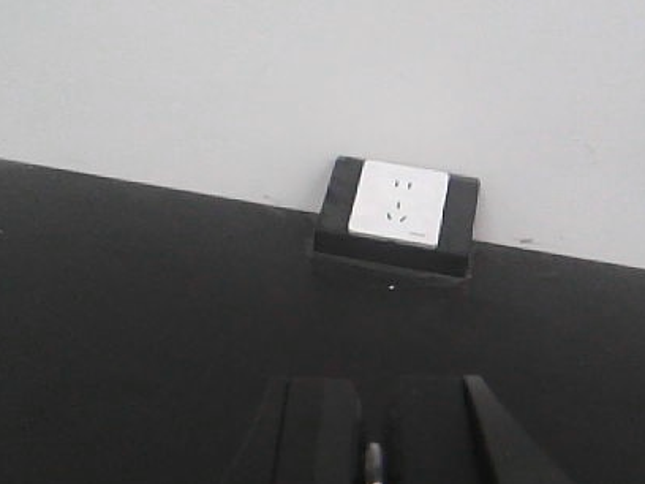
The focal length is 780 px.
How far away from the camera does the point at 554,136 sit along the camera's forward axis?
71.7 cm

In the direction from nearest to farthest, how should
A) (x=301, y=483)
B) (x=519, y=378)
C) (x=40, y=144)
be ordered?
(x=301, y=483)
(x=519, y=378)
(x=40, y=144)

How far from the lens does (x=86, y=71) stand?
79.2 cm

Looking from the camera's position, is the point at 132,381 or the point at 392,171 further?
the point at 392,171

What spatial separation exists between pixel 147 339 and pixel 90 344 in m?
0.039

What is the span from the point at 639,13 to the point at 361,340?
1.210 feet

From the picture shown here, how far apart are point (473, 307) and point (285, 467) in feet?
1.911

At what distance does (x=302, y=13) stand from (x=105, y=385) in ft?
1.248

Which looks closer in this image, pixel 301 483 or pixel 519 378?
pixel 301 483

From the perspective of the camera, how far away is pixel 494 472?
0.294 feet

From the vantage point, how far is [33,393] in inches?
20.40

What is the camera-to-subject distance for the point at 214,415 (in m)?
0.510

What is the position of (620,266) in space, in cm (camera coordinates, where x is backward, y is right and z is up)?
(-75.3, 29.3, -2.4)

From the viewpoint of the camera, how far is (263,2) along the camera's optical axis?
2.373ft

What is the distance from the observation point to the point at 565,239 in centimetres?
75.8

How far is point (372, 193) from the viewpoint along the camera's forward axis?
0.736m

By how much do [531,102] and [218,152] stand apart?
1.028 feet

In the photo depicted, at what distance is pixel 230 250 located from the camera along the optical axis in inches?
28.27

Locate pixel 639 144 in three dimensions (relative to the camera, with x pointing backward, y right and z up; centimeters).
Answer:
(-70.3, 29.2, 9.0)

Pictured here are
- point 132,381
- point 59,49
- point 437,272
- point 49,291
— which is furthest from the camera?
point 59,49

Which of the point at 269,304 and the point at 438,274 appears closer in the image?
the point at 269,304

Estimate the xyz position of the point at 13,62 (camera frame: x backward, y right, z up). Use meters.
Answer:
(-0.804, -0.307, 0.180)

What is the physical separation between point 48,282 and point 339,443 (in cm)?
58.6
